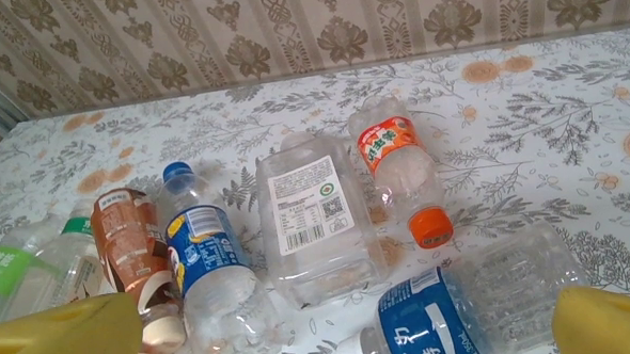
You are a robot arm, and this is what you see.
If the blue-capped bottle at (230,314) were in the middle of the frame, which direction, right or left, would the camera turn to put the blue-labelled bottle at (462,326) there instead? right
Working left-to-right across the frame, which of the blue-labelled bottle at (462,326) and the blue-capped bottle at (230,314) gets handled last, the blue-capped bottle at (230,314) or the blue-labelled bottle at (462,326)? the blue-labelled bottle
